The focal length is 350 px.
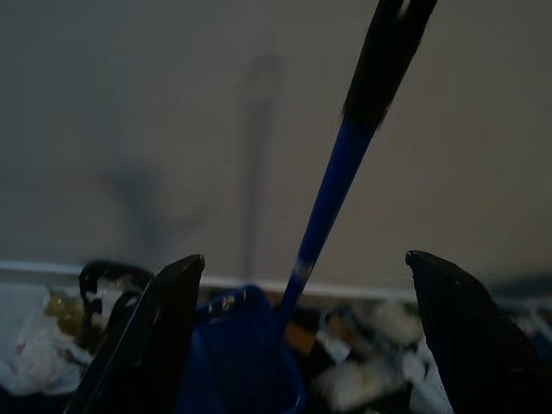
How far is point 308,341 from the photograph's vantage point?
63.5 cm

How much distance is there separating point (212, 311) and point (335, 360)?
234mm

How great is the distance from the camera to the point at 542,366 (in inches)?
2.52

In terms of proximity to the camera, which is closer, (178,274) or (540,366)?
(540,366)

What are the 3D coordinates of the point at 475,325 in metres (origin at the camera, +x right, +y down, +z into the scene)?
(0.044, 0.026, 0.075)

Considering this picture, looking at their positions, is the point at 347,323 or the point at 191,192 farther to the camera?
the point at 347,323

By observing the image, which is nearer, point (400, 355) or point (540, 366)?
point (540, 366)

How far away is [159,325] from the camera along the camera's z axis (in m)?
0.08

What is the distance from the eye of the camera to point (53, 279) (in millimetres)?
645

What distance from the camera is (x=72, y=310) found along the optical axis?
0.63m

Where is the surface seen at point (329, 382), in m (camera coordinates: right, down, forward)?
(0.092, 0.300, 0.582)

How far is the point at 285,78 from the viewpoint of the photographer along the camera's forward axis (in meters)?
0.29

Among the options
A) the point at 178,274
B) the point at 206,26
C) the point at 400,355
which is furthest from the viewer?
the point at 400,355

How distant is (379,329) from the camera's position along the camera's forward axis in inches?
23.84

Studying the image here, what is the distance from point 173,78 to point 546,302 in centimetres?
66.4

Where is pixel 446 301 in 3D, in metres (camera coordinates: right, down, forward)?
(0.043, 0.025, 0.087)

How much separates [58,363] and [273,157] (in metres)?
0.54

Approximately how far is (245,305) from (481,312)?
0.59 m

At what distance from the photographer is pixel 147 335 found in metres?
0.07

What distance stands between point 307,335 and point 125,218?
38.2 cm

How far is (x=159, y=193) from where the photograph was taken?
0.44 m

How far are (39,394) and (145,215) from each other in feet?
1.29

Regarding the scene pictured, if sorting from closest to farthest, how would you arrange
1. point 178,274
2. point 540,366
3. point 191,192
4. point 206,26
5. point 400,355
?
point 540,366 < point 178,274 < point 206,26 < point 191,192 < point 400,355
